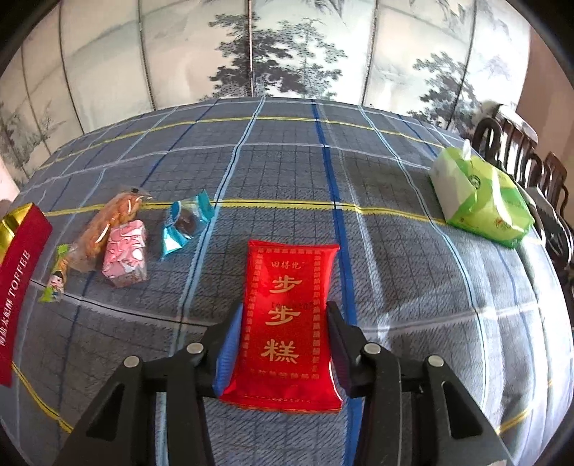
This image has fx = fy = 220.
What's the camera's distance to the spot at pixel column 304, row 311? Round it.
It's roughly 11 cm from the lens.

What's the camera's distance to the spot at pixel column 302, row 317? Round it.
It's roughly 11 cm from the lens.

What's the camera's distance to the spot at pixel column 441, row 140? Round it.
It's roughly 34 cm from the lens.

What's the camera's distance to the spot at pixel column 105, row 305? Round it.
It's roughly 12 cm from the lens.

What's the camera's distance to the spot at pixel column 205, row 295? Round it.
It's roughly 14 cm from the lens.

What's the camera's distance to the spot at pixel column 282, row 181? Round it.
It's roughly 21 cm from the lens.

